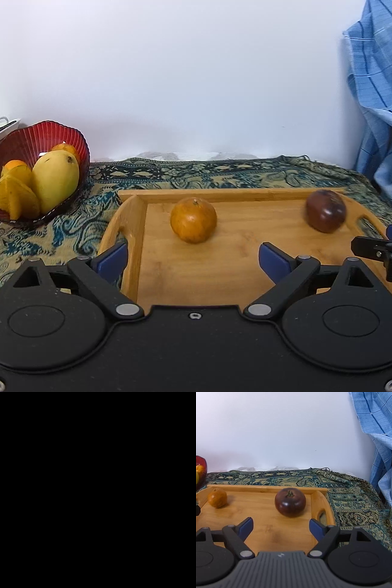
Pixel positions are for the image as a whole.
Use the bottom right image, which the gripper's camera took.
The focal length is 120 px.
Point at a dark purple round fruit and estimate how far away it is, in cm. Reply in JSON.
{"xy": [290, 502], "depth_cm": 22.7}
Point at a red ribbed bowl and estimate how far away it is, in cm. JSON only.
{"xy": [203, 464], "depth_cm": 43.4}
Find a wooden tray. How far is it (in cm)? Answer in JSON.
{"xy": [267, 533], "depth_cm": 21.5}
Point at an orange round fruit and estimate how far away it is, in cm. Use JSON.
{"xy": [217, 498], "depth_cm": 26.2}
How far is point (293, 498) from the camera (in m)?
0.230
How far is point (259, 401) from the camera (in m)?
0.398
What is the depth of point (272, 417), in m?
0.435
